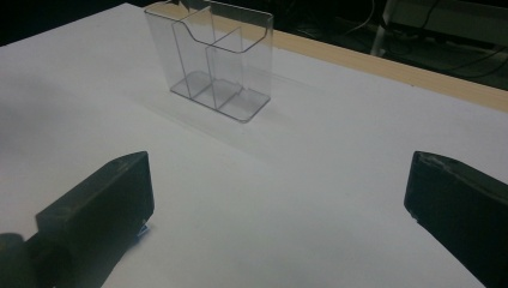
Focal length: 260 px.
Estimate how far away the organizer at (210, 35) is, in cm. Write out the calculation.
True span ≈ 13.2 cm
Opposite edges: (159, 59), (271, 62)
Apparent span = √((271 − 159)² + (62 − 59)²) = 112 px
Depth = focal length × true span ÷ apparent span = 260 × 13.2 ÷ 112 = 30.6 cm
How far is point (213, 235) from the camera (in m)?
0.21
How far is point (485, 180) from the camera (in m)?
0.07
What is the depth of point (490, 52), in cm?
158.1
